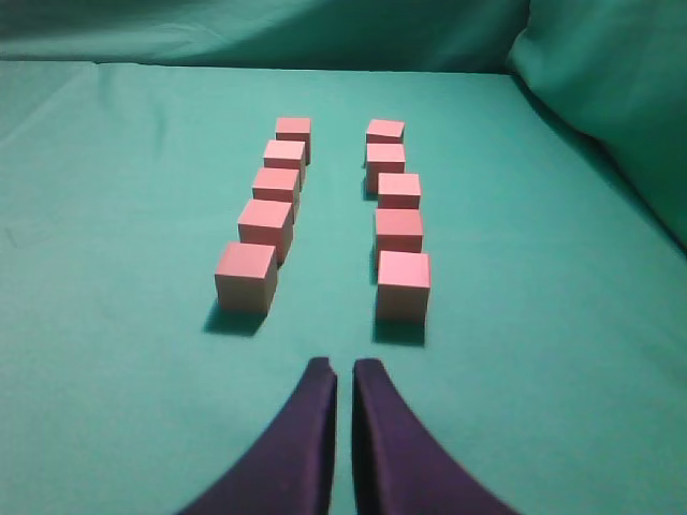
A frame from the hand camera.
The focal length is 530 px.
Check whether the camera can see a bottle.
nope
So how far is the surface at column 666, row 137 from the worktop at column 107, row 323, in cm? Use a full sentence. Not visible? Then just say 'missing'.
From the surface at column 666, row 137 to the worktop at column 107, row 323 it is 38.2 centimetres.
